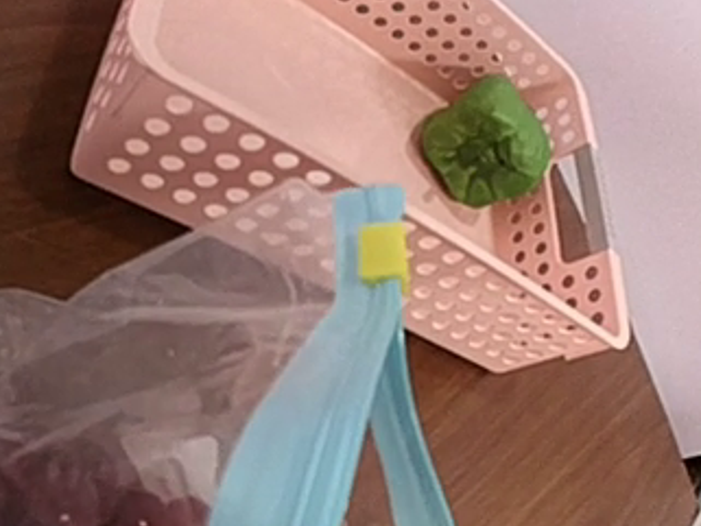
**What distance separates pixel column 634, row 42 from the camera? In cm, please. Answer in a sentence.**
Measured from the camera, pixel column 634, row 42 is 57.7 cm away.

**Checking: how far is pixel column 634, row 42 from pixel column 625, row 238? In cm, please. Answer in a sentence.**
Measured point to point, pixel column 634, row 42 and pixel column 625, row 238 are 16.8 cm apart.

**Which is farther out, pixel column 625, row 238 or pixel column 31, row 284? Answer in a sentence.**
Of pixel column 625, row 238 and pixel column 31, row 284, the camera is farther from pixel column 625, row 238.

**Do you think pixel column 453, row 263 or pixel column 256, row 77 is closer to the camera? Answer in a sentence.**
From the camera's viewpoint, the closer of pixel column 453, row 263 and pixel column 256, row 77 is pixel column 453, row 263.

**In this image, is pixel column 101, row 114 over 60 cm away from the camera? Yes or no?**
No

